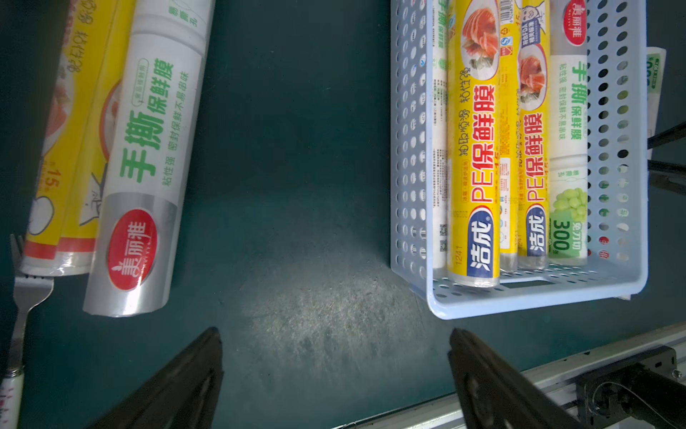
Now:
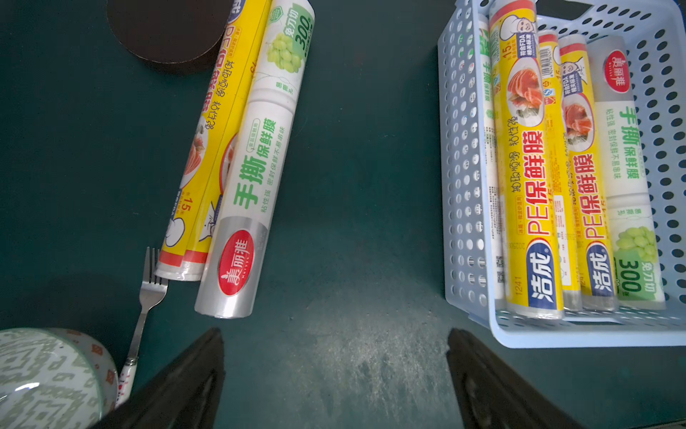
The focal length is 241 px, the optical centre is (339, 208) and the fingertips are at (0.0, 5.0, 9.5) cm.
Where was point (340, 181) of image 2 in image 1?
[273, 143]
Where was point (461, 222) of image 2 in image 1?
[406, 189]
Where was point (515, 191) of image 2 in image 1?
[462, 155]
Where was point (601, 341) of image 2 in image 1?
[529, 303]
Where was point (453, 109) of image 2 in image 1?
[403, 57]
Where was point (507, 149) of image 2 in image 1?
[458, 107]
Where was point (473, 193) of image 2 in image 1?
[419, 157]
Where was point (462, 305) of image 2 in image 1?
[405, 275]
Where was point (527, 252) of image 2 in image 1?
[469, 221]
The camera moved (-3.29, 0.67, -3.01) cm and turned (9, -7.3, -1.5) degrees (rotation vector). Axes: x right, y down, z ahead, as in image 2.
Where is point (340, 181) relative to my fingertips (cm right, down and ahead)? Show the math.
Match in image 1: (273, 143)
Lens distortion: small
With the camera's turn undone = (273, 143) rotated by (-9, 7.3, 1.5) degrees = (308, 182)
Shift in x = 308 - 340 = -32 px
Pixels from centre = 308 - 339 = -31 px
Depth = (focal length · move right - pixels from centre · move ahead) / shift = (241 · (-3.29) - (-31) · (-3.01)) / (-32) = (-792.89 - 93.31) / (-32) = -886.2 / (-32) = 27.7 cm
Right of the camera ≈ 0.1 cm
Down from the camera ≈ -2.9 cm
From the fingertips = (right, down, depth) - fingertips = (0.1, -2.9, 27.7) - (0.0, 5.0, 9.5) = (0.1, -7.9, 18.2) cm
Would closing now pinch that exact spot? no
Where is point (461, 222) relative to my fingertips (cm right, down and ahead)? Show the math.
Match in image 1: (406, 189)
Lens distortion: small
With the camera's turn undone = (406, 189) rotated by (-9, 7.3, 1.5) degrees = (441, 229)
Shift in x = 441 - 461 = -20 px
Pixels from centre = 441 - 339 = 102 px
Depth = (focal length · move right - pixels from centre · move ahead) / shift = (241 · (-3.29) - 102 · (-3.01)) / (-20) = (-792.89 - (-307.02)) / (-20) = -485.87 / (-20) = 24.3 cm
Right of the camera = (x - centre x) · depth / focal length = (461 - 339) · 24.3 / 241 = 12.3 cm
Down from the camera = (y - centre y) · depth / focal length = (222 - 208) · 24.3 / 241 = 1.4 cm
From the fingertips = (right, down, depth) - fingertips = (12.3, 1.4, 24.3) - (0.0, 5.0, 9.5) = (12.3, -3.6, 14.8) cm
Would closing now pinch that exact spot? no
